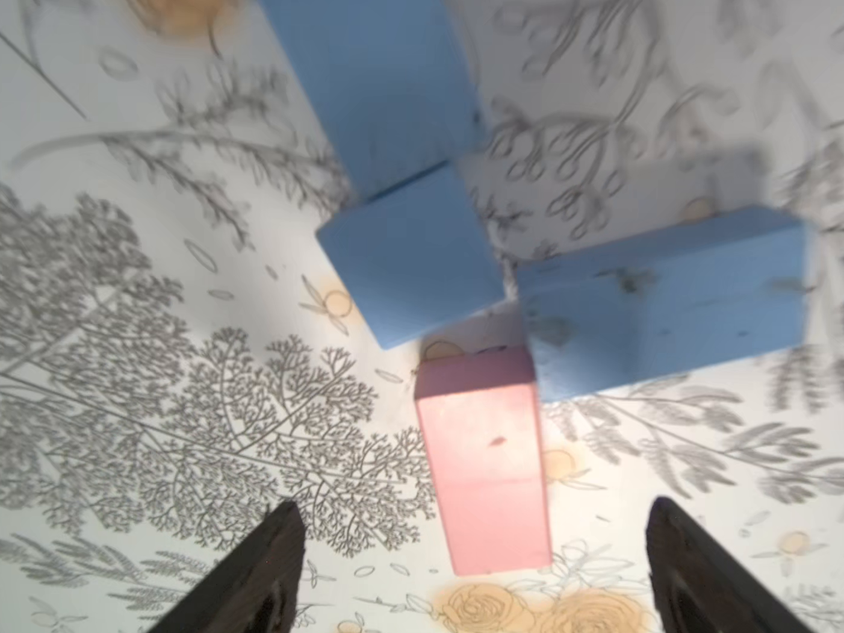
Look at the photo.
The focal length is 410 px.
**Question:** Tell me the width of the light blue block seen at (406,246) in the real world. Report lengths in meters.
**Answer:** 0.031 m

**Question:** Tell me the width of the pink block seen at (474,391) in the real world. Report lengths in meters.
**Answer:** 0.028 m

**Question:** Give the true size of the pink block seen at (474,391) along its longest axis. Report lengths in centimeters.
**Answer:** 6.1 cm

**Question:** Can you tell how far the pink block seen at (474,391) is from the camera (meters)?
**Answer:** 0.096 m

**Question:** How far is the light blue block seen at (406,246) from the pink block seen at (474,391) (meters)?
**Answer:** 0.036 m

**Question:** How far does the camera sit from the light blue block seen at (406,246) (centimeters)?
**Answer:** 8.2 cm

